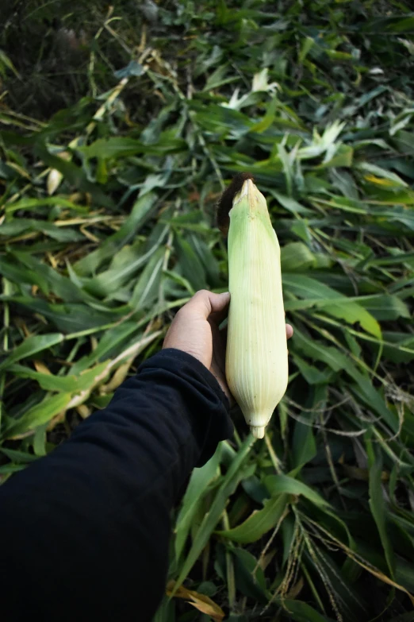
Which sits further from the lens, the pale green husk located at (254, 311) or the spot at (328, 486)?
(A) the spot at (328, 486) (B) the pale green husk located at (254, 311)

(A) the spot at (328, 486)

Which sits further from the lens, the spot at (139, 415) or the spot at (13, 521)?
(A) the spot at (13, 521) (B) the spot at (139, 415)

(B) the spot at (139, 415)

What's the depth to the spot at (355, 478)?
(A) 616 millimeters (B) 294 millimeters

(A) 616 millimeters

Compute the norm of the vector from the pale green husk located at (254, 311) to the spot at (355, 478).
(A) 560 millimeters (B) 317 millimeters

(B) 317 millimeters

